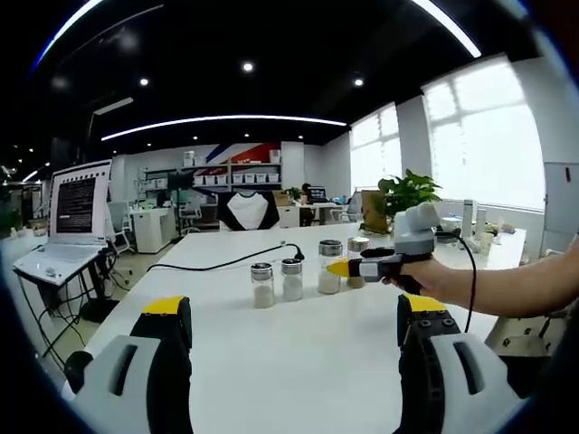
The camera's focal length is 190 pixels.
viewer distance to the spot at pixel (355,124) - 3.96 meters
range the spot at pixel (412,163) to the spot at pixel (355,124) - 2.01 meters
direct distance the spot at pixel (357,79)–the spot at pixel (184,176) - 3.60 meters
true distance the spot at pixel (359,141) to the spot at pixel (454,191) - 2.59 meters
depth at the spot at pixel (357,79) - 2.14 meters
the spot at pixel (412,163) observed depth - 2.50 meters
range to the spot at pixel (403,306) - 0.09 meters
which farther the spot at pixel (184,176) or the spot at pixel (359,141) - the spot at pixel (359,141)
